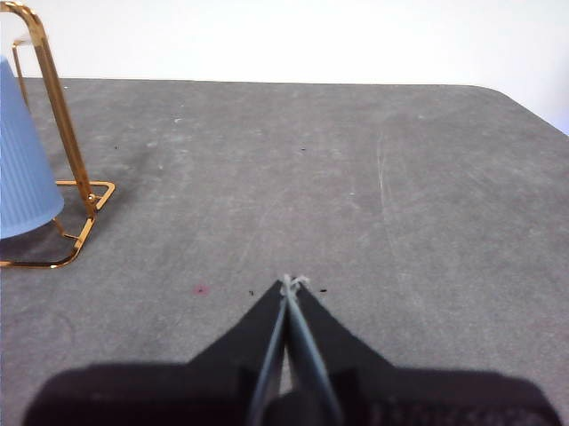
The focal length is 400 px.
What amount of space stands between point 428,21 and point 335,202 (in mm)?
470

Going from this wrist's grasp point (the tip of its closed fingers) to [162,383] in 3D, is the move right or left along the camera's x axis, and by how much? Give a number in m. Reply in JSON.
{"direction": "left", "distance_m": 0.018}

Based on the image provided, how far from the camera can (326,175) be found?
0.443m

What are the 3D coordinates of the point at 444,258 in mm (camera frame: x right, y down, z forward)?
(126, 39, 331)

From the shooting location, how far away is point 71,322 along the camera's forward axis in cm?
26.1

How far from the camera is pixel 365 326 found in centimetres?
26.9

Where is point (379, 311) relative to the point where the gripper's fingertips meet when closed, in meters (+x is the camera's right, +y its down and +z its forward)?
(0.060, 0.041, 0.158)

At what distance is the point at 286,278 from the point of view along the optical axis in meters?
0.295

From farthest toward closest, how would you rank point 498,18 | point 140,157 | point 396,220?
point 498,18 > point 140,157 > point 396,220

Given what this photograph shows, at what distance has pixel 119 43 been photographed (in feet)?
2.240

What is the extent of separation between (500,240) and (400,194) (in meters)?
0.102

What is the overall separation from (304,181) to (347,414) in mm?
373

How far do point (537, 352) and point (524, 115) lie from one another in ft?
1.614

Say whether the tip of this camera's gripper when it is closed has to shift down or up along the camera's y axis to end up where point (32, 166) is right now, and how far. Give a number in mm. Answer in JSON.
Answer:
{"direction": "up", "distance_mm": 60}

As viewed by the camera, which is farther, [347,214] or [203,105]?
[203,105]

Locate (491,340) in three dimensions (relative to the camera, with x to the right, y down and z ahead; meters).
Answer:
(0.131, 0.085, 0.265)

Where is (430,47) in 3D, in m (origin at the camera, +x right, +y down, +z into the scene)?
(0.245, -0.291, 0.712)

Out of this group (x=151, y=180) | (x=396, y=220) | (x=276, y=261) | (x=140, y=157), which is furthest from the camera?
(x=140, y=157)

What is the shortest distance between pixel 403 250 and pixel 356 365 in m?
0.272

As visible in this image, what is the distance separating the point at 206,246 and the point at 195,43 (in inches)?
19.23

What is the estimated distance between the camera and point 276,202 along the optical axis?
391 mm

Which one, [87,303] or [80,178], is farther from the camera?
[80,178]

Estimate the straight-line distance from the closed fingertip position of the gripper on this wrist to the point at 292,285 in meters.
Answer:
0.007

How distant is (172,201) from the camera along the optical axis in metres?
0.384

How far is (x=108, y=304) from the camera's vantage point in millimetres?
275

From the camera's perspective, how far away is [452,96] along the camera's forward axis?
70.3 cm

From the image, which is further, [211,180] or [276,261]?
[211,180]
